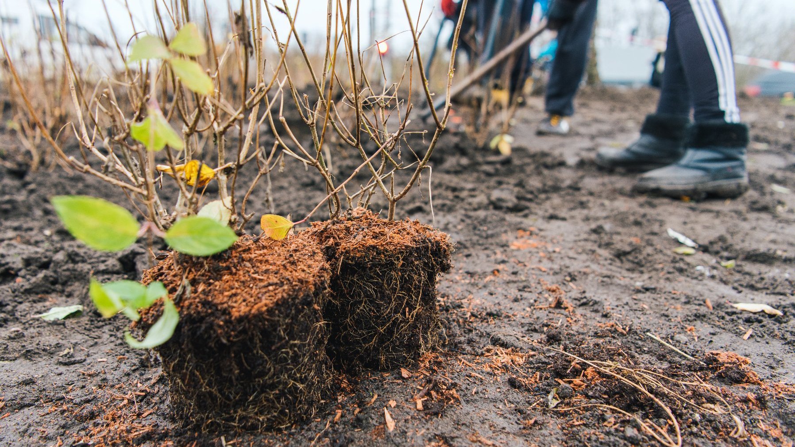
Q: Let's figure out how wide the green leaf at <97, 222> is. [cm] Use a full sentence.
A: The green leaf at <97, 222> is approximately 3.4 cm in width.
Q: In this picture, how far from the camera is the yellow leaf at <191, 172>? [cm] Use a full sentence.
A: The yellow leaf at <191, 172> appears at a camera distance of 54.8 cm.
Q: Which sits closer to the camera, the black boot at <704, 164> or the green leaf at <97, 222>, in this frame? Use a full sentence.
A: Looking at the black boot at <704, 164> and the green leaf at <97, 222>, the camera sits closer to the green leaf.
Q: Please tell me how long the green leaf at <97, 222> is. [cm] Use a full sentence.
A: Based on the photo, the length of the green leaf at <97, 222> is estimated at 6.7 cm.
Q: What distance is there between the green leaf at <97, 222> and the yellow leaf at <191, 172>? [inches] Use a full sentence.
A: The yellow leaf at <191, 172> lies at a distance from the green leaf at <97, 222> of about 6.3 in.
